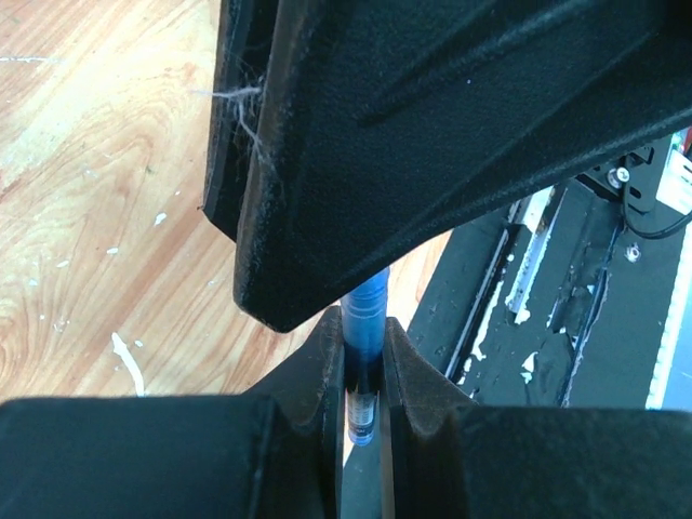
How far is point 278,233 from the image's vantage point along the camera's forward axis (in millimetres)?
60

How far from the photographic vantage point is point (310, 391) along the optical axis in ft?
0.270

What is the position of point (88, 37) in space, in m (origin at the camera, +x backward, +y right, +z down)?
(-0.246, -0.133, -0.114)

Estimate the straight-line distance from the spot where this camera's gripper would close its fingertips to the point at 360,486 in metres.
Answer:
0.118

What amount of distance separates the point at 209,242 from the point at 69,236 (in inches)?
2.43

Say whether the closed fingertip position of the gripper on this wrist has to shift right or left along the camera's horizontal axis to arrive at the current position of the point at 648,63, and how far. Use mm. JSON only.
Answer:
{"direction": "right", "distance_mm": 34}

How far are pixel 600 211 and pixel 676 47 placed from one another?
0.899 feet

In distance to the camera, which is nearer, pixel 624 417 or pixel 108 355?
pixel 624 417

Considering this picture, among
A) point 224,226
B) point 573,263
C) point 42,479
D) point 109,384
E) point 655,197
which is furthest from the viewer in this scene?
point 655,197

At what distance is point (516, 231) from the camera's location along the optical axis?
28.4 centimetres

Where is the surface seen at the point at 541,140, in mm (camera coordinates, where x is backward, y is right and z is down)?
(-64, 27, -17)

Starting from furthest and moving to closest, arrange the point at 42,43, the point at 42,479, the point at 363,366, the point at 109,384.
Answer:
the point at 42,43 → the point at 109,384 → the point at 363,366 → the point at 42,479

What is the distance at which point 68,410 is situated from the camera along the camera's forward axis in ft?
0.114

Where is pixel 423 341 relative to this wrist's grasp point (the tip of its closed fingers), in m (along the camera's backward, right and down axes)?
(-0.105, 0.036, 0.025)

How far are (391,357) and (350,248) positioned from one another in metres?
0.043

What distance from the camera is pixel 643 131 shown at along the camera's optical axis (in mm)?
59

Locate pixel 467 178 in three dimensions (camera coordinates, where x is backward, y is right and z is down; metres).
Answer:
(-0.065, 0.017, -0.011)

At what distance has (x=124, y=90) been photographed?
9.58 inches

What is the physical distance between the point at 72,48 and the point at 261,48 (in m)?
0.234

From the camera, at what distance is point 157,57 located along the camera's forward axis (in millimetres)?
252

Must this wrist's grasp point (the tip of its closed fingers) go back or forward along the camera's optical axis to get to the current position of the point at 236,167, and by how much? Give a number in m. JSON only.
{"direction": "back", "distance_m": 0.075}

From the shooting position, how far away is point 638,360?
277 mm

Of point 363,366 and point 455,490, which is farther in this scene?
point 363,366

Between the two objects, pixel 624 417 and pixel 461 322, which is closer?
pixel 624 417

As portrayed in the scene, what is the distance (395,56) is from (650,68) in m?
0.037

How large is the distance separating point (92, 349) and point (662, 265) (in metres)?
0.337

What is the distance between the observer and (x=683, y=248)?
0.309 meters
